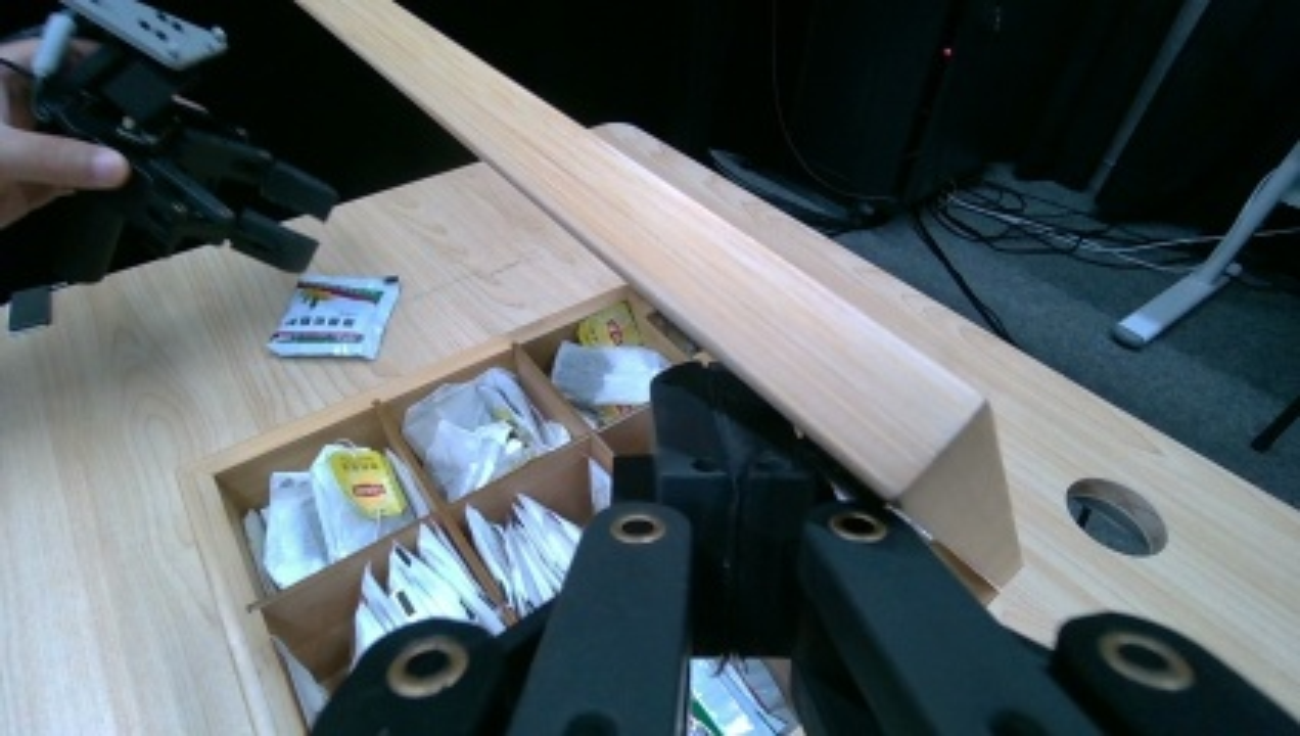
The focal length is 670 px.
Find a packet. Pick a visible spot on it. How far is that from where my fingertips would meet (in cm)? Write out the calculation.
Where the fingertips would meet: pixel (701, 419), depth ≈ 11.2 cm
Packet: pixel (341, 305), depth ≈ 44.2 cm
Forward = object depth − fingertip depth = 44.2 − 11.2 = 33.0 cm
Right of the fingertips ≈ -21.2 cm
Down from the fingertips ≈ -5.2 cm
Total distance = √(forward² + right² + down²) = √(33.0² + (-21.2)² + (-5.2)²) = 39.6 cm
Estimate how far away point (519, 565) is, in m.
0.24
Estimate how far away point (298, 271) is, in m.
0.38
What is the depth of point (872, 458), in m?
0.07
